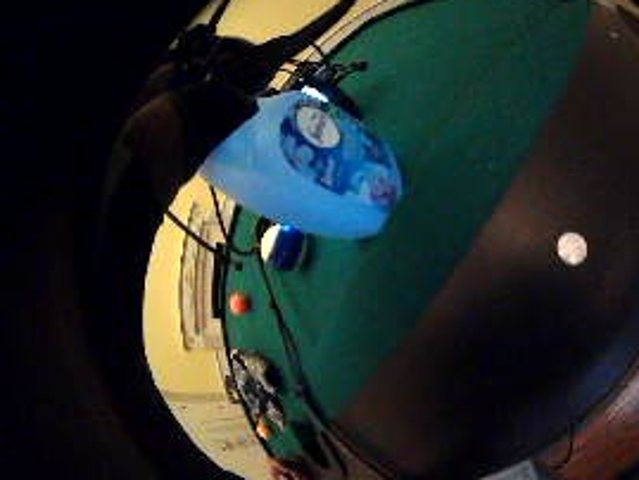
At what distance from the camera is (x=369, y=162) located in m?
0.112

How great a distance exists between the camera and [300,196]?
10.5cm

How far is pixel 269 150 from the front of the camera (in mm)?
90

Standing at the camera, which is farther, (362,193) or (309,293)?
(309,293)

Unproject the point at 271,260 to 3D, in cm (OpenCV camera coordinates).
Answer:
(-5.8, 2.3, 23.5)

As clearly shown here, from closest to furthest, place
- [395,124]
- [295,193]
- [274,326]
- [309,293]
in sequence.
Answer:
[295,193] < [395,124] < [309,293] < [274,326]

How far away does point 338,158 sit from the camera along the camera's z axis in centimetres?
10.4

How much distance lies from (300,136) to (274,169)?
22 mm

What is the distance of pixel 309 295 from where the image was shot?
0.229m

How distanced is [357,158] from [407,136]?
79mm

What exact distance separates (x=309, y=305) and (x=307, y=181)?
0.535ft

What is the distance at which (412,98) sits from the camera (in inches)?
6.08

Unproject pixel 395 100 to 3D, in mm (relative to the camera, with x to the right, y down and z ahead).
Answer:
(70, -162, 175)

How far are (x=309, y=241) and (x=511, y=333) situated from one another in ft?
0.733

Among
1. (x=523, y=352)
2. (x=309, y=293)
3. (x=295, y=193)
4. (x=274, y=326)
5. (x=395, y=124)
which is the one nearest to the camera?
(x=523, y=352)

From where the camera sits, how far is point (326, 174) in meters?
0.102

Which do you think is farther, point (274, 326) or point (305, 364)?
point (274, 326)

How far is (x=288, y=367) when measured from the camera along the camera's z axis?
10.94 inches

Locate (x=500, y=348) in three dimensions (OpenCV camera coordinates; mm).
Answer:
(75, 54, 52)

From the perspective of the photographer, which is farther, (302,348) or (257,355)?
(257,355)

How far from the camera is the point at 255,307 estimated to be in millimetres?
430

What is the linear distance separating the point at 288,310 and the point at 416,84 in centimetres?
33.1

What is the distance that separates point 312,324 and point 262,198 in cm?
16.1
